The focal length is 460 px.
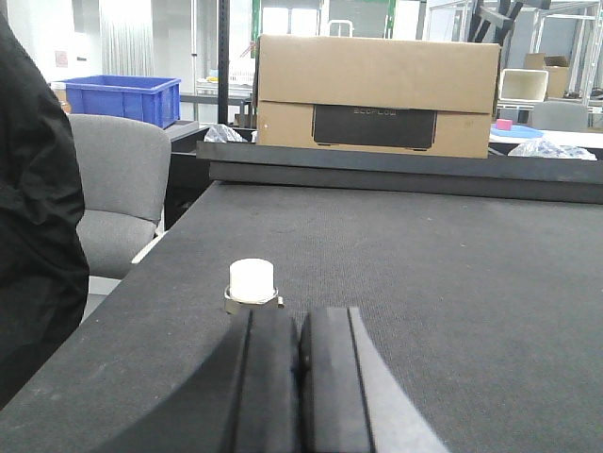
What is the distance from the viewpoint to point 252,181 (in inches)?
35.34

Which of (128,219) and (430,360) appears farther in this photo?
(128,219)

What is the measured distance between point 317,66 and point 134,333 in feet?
1.995

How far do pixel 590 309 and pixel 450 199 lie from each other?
388 mm

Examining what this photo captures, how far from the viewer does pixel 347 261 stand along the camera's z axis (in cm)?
57.7

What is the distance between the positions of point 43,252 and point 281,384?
0.630 m

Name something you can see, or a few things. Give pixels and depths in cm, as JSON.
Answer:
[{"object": "blue crate", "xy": [123, 97], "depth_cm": 130.0}, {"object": "grey chair", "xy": [118, 184], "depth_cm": 105.9}, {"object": "big cardboard box", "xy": [377, 79], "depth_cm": 86.2}, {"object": "metal post", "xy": [224, 48], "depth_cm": 186.6}]

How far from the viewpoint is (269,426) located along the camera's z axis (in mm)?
70

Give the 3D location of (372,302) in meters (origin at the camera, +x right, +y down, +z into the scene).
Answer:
(0.084, 0.100, 0.479)

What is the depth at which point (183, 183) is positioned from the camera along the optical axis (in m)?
1.244

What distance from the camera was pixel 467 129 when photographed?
0.884m

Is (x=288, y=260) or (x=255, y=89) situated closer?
(x=288, y=260)

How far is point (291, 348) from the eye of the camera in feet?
0.294

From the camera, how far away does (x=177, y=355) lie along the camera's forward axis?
384mm

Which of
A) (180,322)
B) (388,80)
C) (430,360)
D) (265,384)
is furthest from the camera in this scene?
(388,80)

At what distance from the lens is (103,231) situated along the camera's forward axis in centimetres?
105.7

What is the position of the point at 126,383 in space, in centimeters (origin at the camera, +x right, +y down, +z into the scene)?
(-12.2, 13.3, 35.0)

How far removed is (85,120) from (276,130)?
1.604 feet
